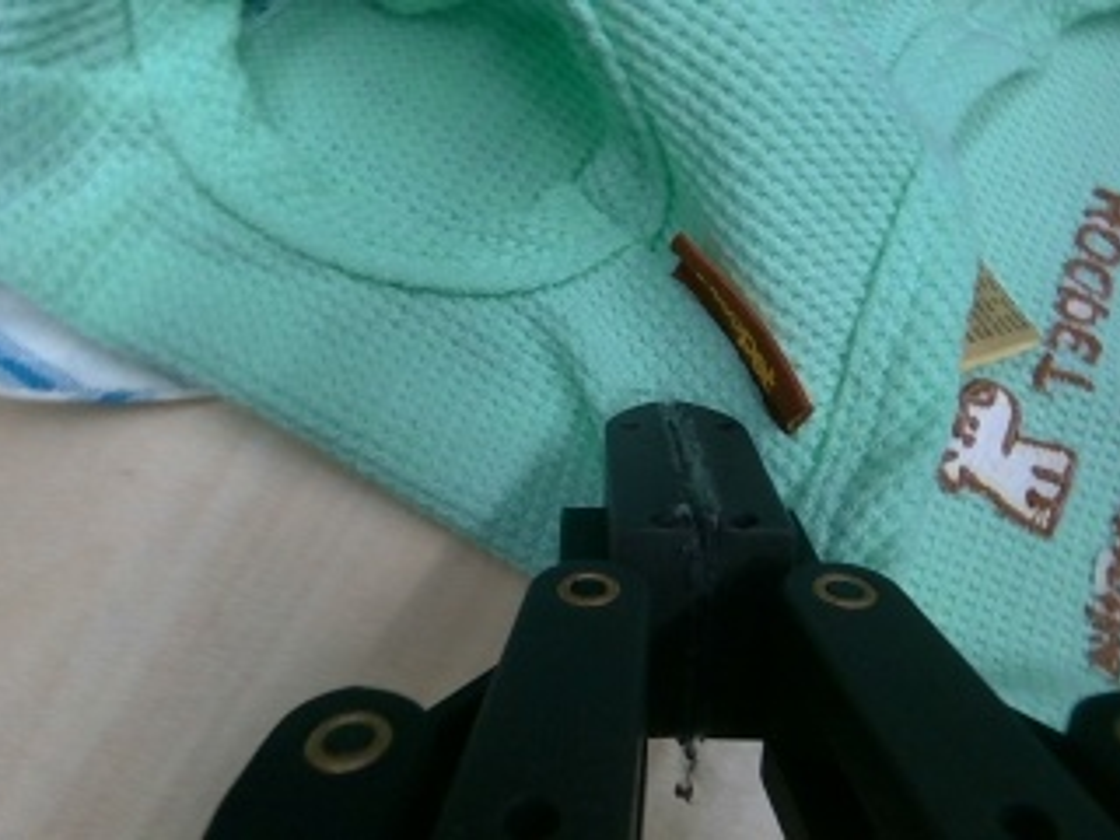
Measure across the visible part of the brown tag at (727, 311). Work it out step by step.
True size ≈ 3.0 cm
Edges: (676, 236), (803, 421)
Size in the image = √((803 − 676)² + (421 − 236)²) = 224 px
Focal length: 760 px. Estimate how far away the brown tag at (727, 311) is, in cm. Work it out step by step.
Distance from the camera = focal length × true size ÷ size in the image = 760 × 3.0 ÷ 224 = 10.2 cm
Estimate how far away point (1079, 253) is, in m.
0.13
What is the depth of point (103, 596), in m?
0.10
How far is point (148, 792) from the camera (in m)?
0.10
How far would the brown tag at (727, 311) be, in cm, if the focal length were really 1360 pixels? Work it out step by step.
Distance from the camera = focal length × true size ÷ size in the image = 1360 × 3.0 ÷ 224 = 18.2 cm
